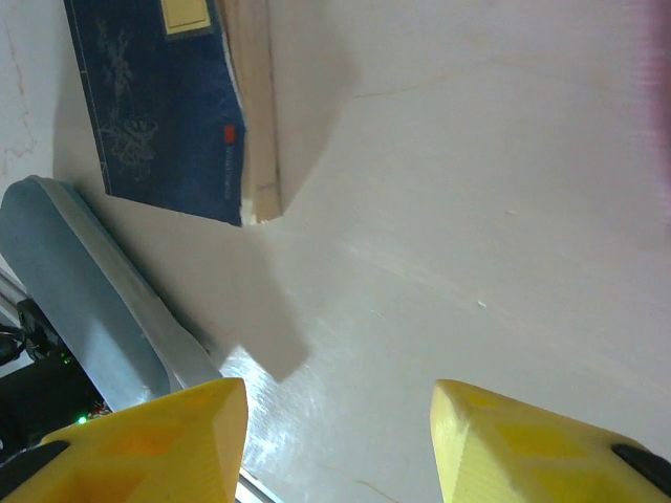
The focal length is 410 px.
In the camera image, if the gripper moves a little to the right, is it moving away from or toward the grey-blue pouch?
Away from

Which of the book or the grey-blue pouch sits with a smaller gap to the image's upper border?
The book

